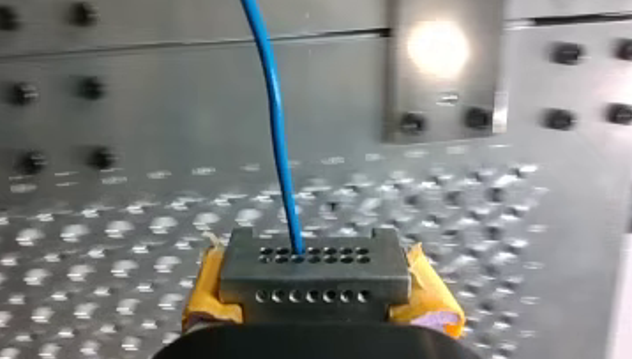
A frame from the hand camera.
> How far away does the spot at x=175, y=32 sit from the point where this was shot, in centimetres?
22.6
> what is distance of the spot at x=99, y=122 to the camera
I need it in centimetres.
23.2
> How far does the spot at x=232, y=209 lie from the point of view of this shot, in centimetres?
24.9
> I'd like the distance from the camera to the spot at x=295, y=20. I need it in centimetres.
23.0
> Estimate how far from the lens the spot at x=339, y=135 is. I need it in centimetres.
24.5
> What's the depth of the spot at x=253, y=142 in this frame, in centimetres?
24.2
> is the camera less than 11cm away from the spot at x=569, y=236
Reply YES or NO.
NO
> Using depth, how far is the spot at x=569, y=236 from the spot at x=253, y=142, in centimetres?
16.6
